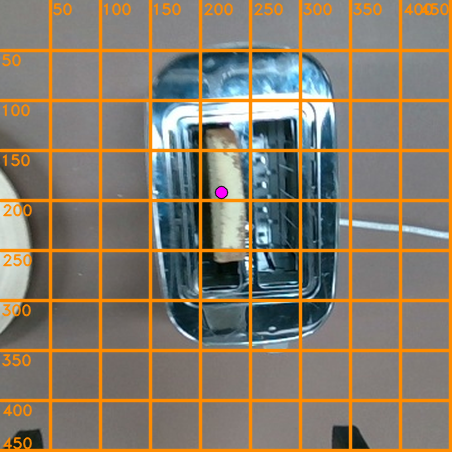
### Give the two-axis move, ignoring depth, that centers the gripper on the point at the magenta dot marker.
right by 1.3 cm and up by 8.5 cm

